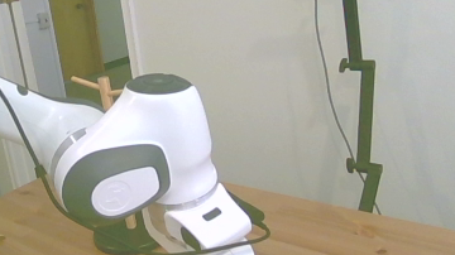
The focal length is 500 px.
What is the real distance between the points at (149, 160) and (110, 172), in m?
0.040
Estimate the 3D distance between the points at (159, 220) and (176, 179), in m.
0.063
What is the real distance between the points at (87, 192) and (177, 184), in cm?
10.3
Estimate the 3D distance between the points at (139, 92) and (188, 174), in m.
0.104
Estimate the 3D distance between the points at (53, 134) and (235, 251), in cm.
23.1
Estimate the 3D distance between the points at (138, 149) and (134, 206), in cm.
5.7
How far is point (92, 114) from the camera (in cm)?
56.1
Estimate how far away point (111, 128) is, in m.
0.492
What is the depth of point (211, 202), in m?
0.547
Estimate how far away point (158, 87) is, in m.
0.499
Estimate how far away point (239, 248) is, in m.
0.529
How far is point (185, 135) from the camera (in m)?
0.507
